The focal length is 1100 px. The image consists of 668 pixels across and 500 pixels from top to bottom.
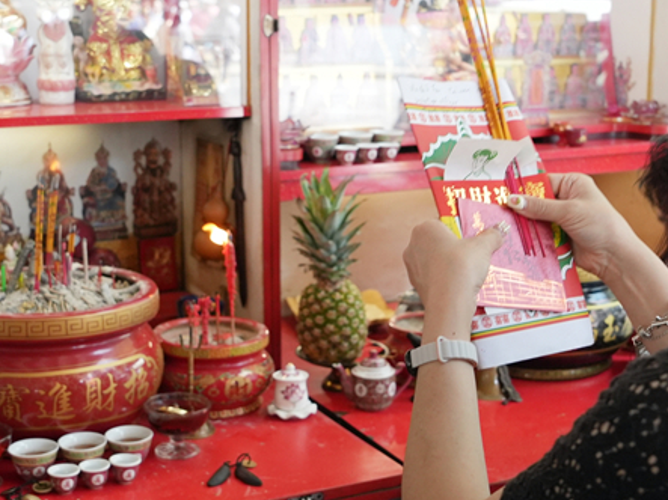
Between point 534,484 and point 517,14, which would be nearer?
point 534,484

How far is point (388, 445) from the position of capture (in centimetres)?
229

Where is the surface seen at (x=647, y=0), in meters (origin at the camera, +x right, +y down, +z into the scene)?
(0.92, -0.74, 3.30)

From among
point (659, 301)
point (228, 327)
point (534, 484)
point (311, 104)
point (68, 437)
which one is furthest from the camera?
point (311, 104)

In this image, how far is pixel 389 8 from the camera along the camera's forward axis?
3196 mm

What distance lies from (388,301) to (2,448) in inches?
59.0

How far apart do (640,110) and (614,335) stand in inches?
31.4

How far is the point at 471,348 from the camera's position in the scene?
1.13 meters

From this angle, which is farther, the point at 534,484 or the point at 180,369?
the point at 180,369

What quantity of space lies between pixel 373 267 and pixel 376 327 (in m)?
0.43

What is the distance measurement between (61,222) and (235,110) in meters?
0.64

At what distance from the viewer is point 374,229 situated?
3.29m

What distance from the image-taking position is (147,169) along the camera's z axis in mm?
2960

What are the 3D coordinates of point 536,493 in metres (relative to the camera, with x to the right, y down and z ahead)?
(0.16, 0.19, 0.89)

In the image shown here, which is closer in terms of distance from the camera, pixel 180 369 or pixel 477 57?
pixel 477 57

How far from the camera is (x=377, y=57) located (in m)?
3.20

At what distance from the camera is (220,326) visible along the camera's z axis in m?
2.55

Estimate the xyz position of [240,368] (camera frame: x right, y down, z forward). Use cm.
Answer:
(-21, 26, 243)

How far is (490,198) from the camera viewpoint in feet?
4.71

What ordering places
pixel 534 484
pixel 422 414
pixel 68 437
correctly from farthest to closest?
pixel 68 437 > pixel 422 414 > pixel 534 484

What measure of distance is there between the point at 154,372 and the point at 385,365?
55 centimetres

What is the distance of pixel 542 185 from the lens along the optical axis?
1495 millimetres

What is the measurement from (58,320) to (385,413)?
2.61 feet
